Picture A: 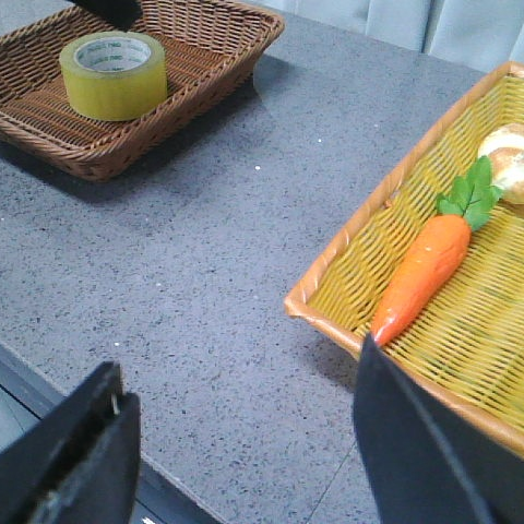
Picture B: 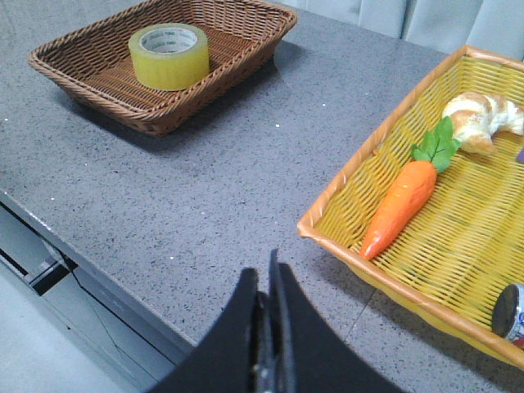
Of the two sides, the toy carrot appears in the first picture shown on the right.
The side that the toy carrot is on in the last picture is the right.
